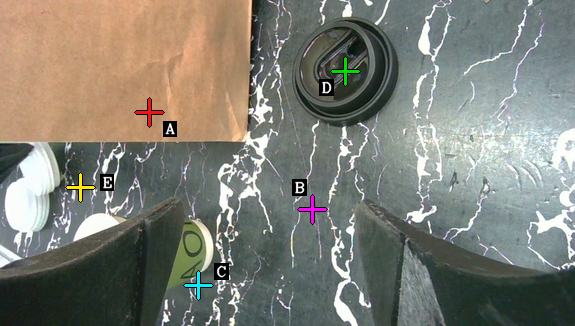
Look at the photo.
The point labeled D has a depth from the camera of 10.4 inches.
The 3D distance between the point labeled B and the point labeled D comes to 4.9 inches.
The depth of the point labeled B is 11.9 inches.
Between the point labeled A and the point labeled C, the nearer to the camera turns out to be the point labeled A.
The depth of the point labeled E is 19.3 inches.
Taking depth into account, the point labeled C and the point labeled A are 8.4 inches apart.
